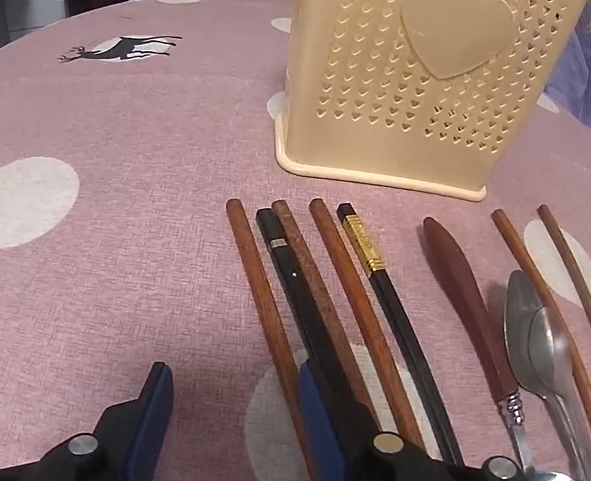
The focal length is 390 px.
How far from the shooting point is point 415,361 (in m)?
0.142

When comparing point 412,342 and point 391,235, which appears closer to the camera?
point 412,342

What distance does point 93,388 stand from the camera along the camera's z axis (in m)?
0.114

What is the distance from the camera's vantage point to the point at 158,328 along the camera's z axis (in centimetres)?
13.5

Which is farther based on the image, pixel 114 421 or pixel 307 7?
pixel 307 7

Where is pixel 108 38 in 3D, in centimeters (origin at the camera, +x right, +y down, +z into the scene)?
(-17.3, -20.2, 31.5)

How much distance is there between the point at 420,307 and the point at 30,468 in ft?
0.506

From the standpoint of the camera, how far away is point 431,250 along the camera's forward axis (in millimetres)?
180

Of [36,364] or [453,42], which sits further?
[453,42]

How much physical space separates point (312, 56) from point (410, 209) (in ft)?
0.312

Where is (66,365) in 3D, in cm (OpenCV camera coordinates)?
(-8.1, 4.4, 11.7)

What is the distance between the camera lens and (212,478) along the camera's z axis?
0.104 m

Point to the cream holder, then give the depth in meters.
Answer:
[421,52], 0.155 meters

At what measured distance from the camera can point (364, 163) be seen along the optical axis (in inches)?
8.15

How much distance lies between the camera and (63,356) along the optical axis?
0.391 feet

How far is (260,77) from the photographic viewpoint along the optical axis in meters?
0.283

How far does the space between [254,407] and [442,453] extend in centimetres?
7.2

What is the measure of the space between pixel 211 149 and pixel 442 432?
179 mm

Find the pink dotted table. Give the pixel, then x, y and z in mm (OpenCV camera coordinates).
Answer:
[82, 289], at (-84, 19, 139)
